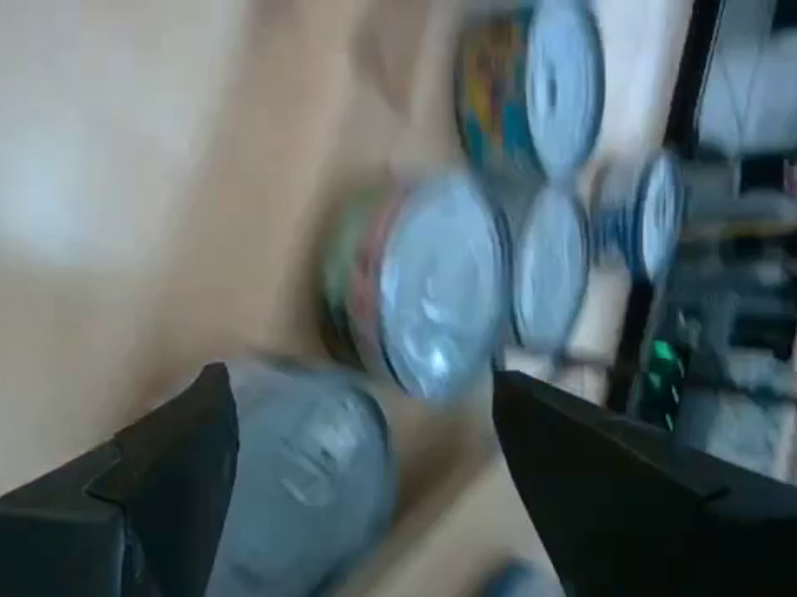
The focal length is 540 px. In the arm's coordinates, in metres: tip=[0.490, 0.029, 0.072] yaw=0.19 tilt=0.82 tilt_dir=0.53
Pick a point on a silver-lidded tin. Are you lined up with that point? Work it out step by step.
Silver-lidded tin: at (417, 247)
Going straight down, the gripper lands at: (195, 344)
Gap right in the image ~ 0.065 m
Gap up in the image ~ 0.028 m
Image right, in the arm's axes = (cos(yaw), sin(yaw)) = (cos(0.19), sin(0.19)) = (0.982, 0.189)
Image up, in the arm's axes = (-sin(yaw), cos(yaw)) = (-0.189, 0.982)
Move = gap right * image right + gap up * image up = 0.065 * (0.982, 0.189) + 0.028 * (-0.189, 0.982) = (0.059, 0.040) m
Goal = tip + move = (0.490, 0.029) + (0.059, 0.040) = (0.549, 0.069) m
Distance to move = sqrt(0.059**2 + 0.040**2) = 0.071 m
Lined up (within 0.02 m)? 0.071 >= 0.02, so no
